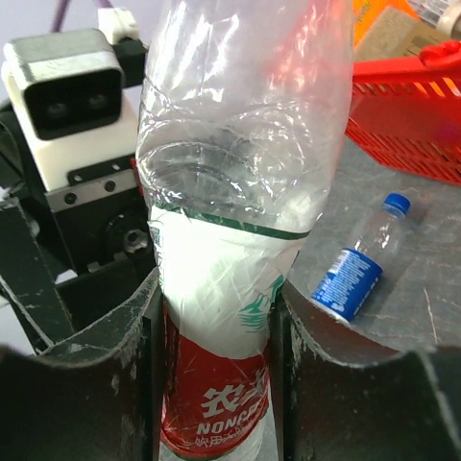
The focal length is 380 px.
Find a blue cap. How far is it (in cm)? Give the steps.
Location: (396, 201)
Edges: (386, 196), (409, 207)
Size in pixels = sqrt((409 - 386)^2 + (207 - 196)^2) = 25 px
Real size ≈ 3.0 cm
Depth = focal length * real size / size in pixels = 380 * 3.0 / 25 = 45.6 cm
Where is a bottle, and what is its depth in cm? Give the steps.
Location: (371, 249)
Edges: (348, 243), (385, 266)
Size in pixels = sqrt((385 - 348)^2 + (266 - 243)^2) = 44 px
Real size ≈ 5.7 cm
Depth = focal length * real size / size in pixels = 380 * 5.7 / 44 = 49.2 cm
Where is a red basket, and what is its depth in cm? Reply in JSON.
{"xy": [443, 114], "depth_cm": 32.1}
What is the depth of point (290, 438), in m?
0.09
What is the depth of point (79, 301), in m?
0.19
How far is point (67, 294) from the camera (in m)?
0.19
